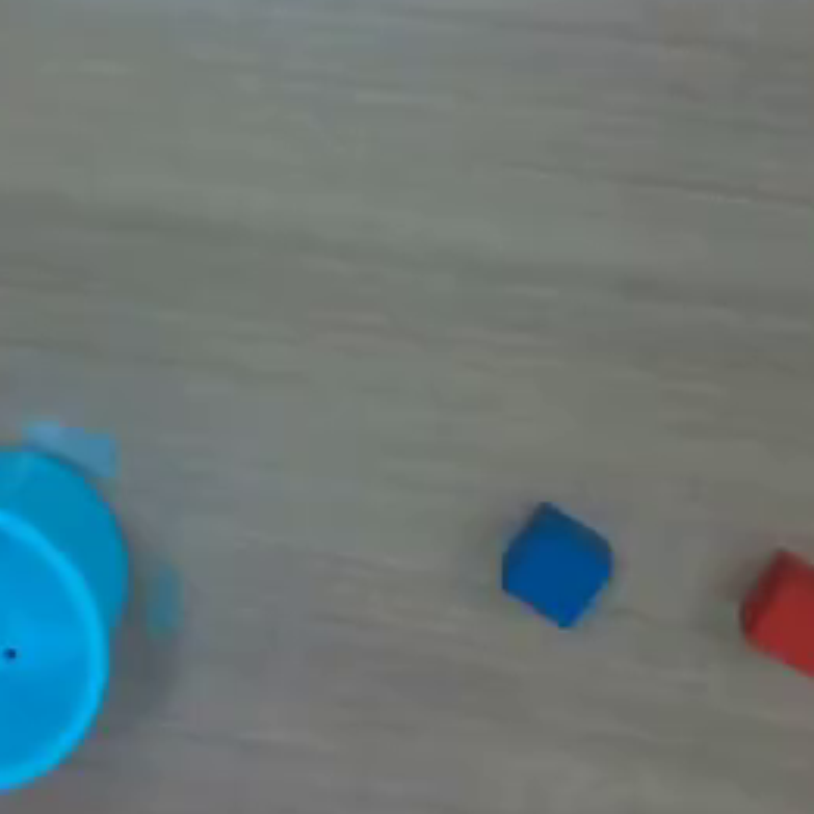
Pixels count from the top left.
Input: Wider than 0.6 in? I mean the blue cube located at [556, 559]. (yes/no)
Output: yes
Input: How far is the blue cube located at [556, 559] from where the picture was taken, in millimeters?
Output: 606 mm
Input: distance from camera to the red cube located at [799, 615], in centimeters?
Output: 59.5 cm
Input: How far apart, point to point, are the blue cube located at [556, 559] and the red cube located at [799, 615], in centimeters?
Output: 7.5 cm
